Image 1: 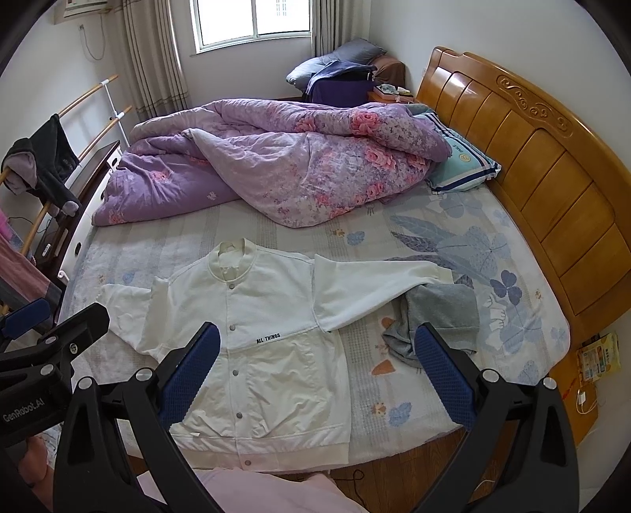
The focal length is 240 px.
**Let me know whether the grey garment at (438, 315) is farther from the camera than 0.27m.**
yep

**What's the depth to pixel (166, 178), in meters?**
Seen from the camera, pixel (166, 178) lies at a depth of 0.870m.

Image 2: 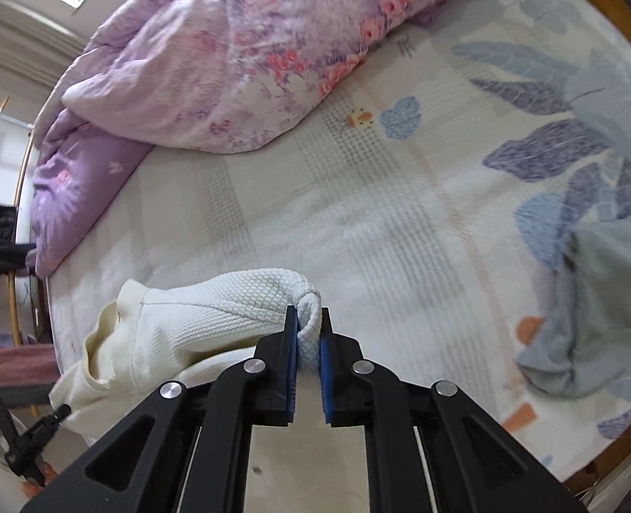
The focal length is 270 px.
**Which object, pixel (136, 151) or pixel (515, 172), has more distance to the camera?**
For pixel (136, 151) versus pixel (515, 172), the deeper object is pixel (136, 151).

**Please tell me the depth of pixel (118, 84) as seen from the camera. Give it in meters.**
Pixel (118, 84) appears at a camera distance of 0.313m.

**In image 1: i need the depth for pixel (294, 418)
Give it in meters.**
The distance between the lens and pixel (294, 418) is 0.453m.

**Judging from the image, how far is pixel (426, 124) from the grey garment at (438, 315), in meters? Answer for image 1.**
The direct distance between pixel (426, 124) and the grey garment at (438, 315) works out to 0.703m.

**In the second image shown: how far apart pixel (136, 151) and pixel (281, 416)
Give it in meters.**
The 3D distance between pixel (136, 151) and pixel (281, 416) comes to 0.581m.

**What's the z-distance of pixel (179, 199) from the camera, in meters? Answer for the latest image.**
Seen from the camera, pixel (179, 199) lies at a depth of 0.420m.

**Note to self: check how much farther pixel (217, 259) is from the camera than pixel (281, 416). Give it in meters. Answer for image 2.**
Depth-wise, pixel (217, 259) exceeds pixel (281, 416) by 0.300m.

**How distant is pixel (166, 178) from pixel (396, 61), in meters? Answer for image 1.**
The vector from pixel (396, 61) to pixel (166, 178) has a length of 2.196m.

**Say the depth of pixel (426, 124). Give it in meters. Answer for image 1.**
The distance between the lens and pixel (426, 124) is 0.765m.

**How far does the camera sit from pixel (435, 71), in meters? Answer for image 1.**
The estimated depth of pixel (435, 71) from the camera is 1.146m.

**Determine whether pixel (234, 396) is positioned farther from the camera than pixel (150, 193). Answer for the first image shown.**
nope

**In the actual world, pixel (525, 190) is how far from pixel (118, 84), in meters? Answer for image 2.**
Going straight from pixel (525, 190) to pixel (118, 84) covers 0.661m.

